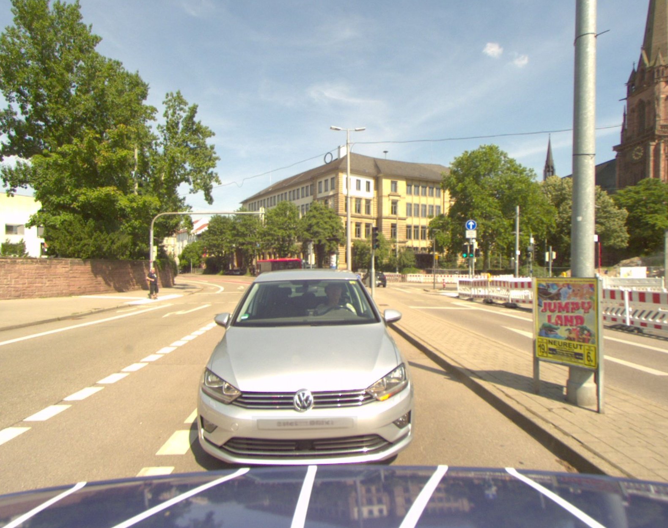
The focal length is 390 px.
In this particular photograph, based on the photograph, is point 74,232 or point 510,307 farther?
point 74,232

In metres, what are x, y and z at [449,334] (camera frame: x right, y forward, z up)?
(2.63, 8.99, -1.62)

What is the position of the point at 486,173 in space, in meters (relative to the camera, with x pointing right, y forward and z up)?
(22.98, 60.44, 13.72)

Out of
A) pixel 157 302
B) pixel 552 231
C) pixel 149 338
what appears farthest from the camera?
pixel 552 231

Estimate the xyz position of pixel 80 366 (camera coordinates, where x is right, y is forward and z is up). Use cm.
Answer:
(-472, 685, -190)

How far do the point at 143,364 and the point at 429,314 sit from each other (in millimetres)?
9888

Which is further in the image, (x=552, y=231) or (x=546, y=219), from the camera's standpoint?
(x=552, y=231)

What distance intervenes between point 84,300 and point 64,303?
1.75 meters

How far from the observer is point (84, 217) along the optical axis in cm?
2507

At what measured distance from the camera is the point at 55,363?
716cm

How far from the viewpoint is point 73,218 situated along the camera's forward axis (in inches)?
931

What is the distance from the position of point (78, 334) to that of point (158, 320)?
2.98 metres

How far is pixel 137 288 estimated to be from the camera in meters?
28.4

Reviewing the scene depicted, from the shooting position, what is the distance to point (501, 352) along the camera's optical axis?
278 inches

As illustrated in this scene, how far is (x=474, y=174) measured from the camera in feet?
196

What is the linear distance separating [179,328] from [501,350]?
875 cm

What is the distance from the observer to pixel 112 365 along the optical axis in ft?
22.6

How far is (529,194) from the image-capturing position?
55927 millimetres

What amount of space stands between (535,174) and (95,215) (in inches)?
2251

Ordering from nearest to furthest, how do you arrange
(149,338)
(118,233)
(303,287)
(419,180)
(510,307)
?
(303,287) < (149,338) < (510,307) < (118,233) < (419,180)

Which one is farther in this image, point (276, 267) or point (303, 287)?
point (276, 267)

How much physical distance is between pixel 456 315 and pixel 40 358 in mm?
12125

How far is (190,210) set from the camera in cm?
2902
